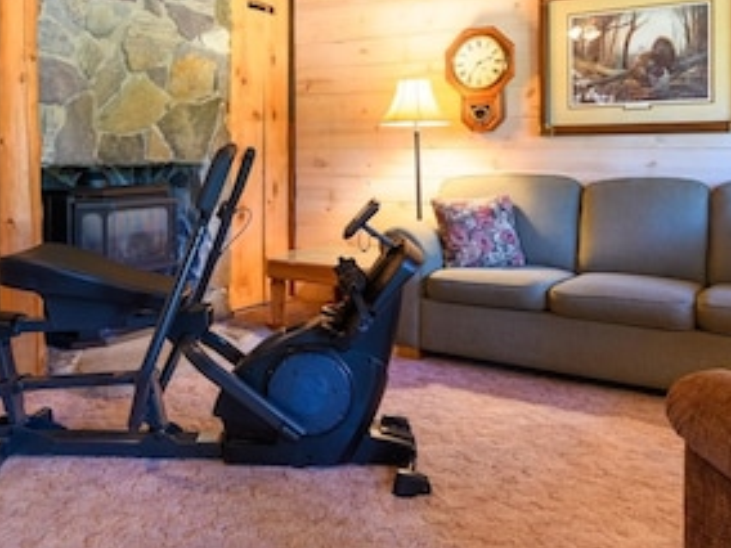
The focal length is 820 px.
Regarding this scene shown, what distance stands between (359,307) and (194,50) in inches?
104

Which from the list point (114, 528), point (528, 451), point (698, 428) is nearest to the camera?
point (698, 428)

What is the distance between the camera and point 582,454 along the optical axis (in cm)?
301

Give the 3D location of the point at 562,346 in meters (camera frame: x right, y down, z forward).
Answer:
(0.84, 0.31, 3.88)

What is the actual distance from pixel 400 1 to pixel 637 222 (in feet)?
6.56

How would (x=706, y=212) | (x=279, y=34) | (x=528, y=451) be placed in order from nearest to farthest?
1. (x=528, y=451)
2. (x=706, y=212)
3. (x=279, y=34)

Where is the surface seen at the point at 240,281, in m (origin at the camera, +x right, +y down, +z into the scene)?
(-0.83, 0.05, 5.34)

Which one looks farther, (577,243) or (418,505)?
(577,243)

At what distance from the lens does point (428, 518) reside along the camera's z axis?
7.88 ft

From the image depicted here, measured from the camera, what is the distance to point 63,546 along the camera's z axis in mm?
2078

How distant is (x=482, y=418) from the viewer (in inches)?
132

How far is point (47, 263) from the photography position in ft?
8.20

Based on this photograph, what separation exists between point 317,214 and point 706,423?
428 cm

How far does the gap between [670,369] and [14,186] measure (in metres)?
2.86

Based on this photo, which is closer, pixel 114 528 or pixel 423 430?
pixel 114 528

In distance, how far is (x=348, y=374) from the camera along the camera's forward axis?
8.60ft

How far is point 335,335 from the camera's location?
2.62 metres

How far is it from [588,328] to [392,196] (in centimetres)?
181

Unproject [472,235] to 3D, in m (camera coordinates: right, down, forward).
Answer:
(0.51, -0.20, 4.30)

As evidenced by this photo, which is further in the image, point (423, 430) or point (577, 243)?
point (577, 243)

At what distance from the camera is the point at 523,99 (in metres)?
4.90

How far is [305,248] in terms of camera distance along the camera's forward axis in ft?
18.1

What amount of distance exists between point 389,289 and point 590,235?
2109 mm
